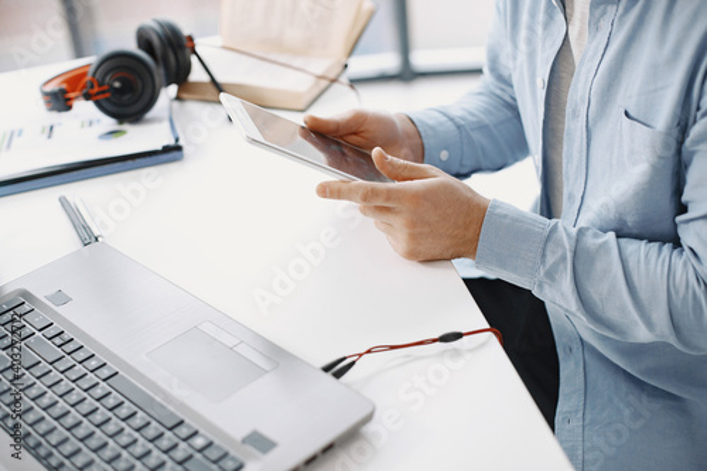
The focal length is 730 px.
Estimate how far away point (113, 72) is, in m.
1.237
